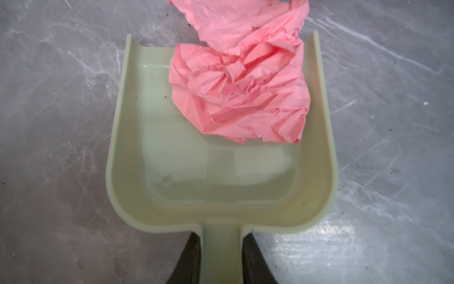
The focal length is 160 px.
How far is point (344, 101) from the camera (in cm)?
11.2
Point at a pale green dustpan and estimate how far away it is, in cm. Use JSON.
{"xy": [186, 180], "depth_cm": 10.5}
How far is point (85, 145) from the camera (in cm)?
12.1
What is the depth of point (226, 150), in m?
0.108
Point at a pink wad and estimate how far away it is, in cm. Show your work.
Location: (240, 92)
Opposite edges: (169, 71), (302, 71)
Size in the image = 302 - 169 = 133 px
Actual size ~ 8.1 cm
Depth = focal length * actual size / size in the image = 160 * 8.1 / 133 = 9.7 cm
